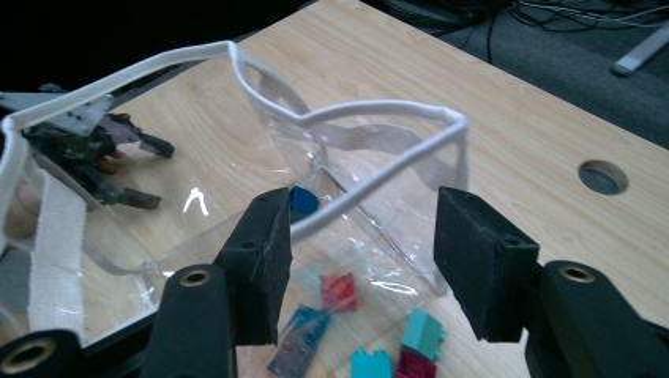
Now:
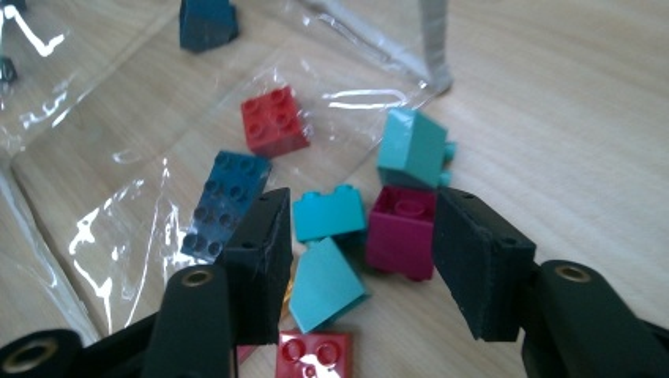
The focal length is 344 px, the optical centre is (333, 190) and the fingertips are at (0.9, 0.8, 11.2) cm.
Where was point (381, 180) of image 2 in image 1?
[400, 348]
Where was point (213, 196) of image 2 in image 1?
[294, 334]
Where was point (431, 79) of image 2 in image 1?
[435, 287]
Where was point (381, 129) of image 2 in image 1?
[402, 310]
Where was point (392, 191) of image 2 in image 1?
[405, 356]
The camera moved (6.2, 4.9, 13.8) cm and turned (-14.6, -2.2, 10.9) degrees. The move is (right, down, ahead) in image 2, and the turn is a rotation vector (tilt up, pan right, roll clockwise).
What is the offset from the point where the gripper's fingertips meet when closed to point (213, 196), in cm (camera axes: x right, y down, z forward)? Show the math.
In image 1: (294, 334)
Lens distortion: small
Corrected for the turn = (294, 334) rotated by (14.6, 2.2, -10.9) degrees = (327, 242)
Disparity in x = 327 - 213 = 114 px
Pixels from centre = 327 - 333 = -6 px
Depth = (focal length × move right - pixels from centre × move ahead) / disparity = (344 × 6.2 - (-6) × 13.8) / 114 = (2132.8 - (-82.8)) / 114 = 2215.6 / 114 = 19.4 cm
Right of the camera = (x - centre x) × depth / focal length = (213 - 333) × 19.4 / 344 = -6.8 cm
Down from the camera = (y - centre y) × depth / focal length = (196 - 190) × 19.4 / 344 = 0.3 cm
Offset = (right, down, depth) - fingertips = (-6.8, 0.3, 19.4) - (0.9, 0.8, 11.2) = (-7.7, -0.5, 8.2) cm
Between the fingers? no
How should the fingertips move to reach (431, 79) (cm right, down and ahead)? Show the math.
In image 1: (435, 287)
Lens distortion: small
Corrected for the turn = (435, 287) rotated by (14.6, 2.2, -10.9) degrees = (454, 176)
Disparity in y = 176 - 79 = 97 px
Pixels from centre = 176 - 190 = -14 px
Depth = (focal length × move down - pixels from centre × move ahead) / disparity = (344 × 4.9 - (-14) × 13.8) / 97 = (1685.6 - (-193.2)) / 97 = 1878.8 / 97 = 19.4 cm
Right of the camera = (x - centre x) × depth / focal length = (431 - 333) × 19.4 / 344 = 5.5 cm
Down from the camera = (y - centre y) × depth / focal length = (79 - 190) × 19.4 / 344 = -6.3 cm
Offset = (right, down, depth) - fingertips = (5.5, -6.3, 19.4) - (0.9, 0.8, 11.2) = (4.6, -7.1, 8.2) cm
Between the fingers? no
